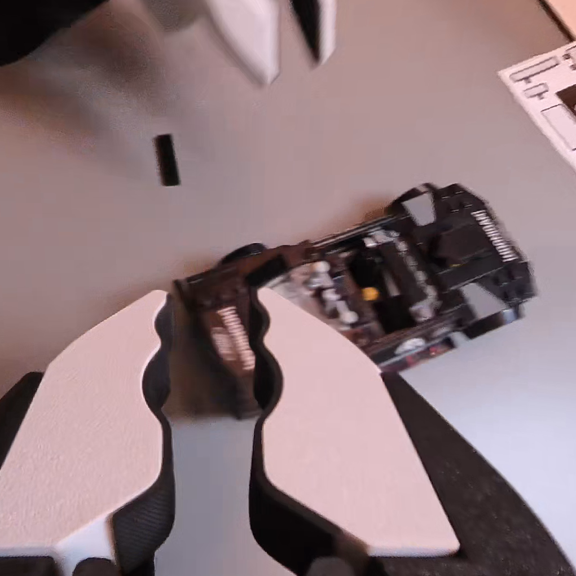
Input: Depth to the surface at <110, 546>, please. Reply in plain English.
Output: Maybe 6 cm.
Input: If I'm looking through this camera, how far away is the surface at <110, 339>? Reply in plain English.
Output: Depth: 10 cm.
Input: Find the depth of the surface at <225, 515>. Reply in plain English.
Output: It's 18 cm away.
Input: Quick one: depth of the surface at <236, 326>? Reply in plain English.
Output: 19 cm.
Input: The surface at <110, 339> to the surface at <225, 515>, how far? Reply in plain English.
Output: Straight line: 12 cm.
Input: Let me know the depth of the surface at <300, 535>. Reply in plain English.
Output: Somewhere near 7 cm.
